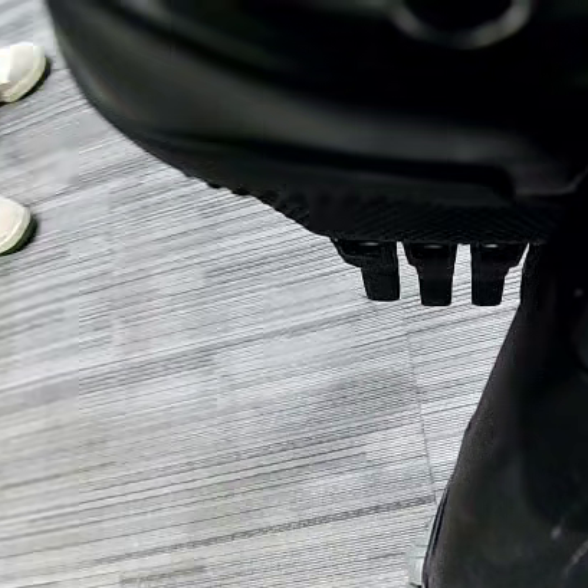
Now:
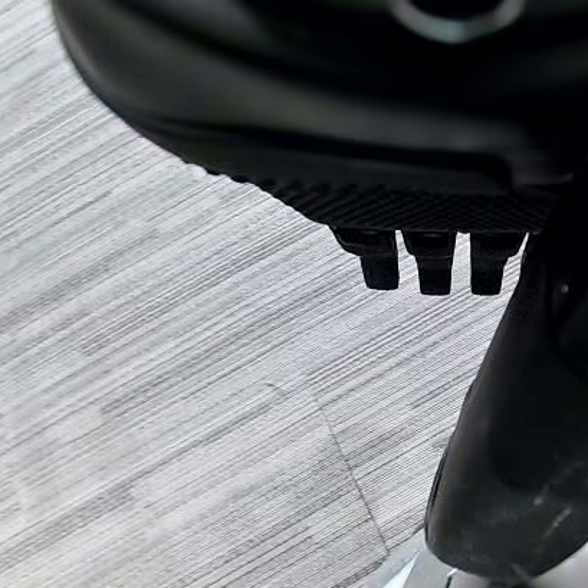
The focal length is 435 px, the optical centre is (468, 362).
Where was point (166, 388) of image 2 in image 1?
[267, 271]
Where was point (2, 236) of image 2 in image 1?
hidden
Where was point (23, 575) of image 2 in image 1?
[99, 403]
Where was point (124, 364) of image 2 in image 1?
[235, 236]
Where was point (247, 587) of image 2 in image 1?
[295, 479]
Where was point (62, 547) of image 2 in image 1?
[140, 388]
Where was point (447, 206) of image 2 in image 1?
on the gripper
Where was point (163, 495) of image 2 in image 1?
[240, 370]
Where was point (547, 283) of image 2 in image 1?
on the gripper
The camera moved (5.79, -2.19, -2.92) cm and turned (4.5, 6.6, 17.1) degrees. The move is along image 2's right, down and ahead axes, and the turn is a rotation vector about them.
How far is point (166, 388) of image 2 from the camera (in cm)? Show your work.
Match in image 1: (267, 271)
Lens distortion: small
With the camera's turn undone = (267, 271) rotated by (-4.5, -6.6, -17.1) degrees = (191, 375)
Parallax in x = 191 − 166 = 25 px
Pixels from centre = 191 − 468 = -277 px
Depth = (focal length × move right − pixels from centre × move ahead) / parallax = (435 × 5.79 − (-277) × (-2.92)) / 25 = (2518.65 − 808.84) / 25 = 1709.81 / 25 = 68.4 cm
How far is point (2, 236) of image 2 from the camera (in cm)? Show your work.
Match in image 1: hidden, so can't triangulate
Estimated depth ≈ 79.1 cm
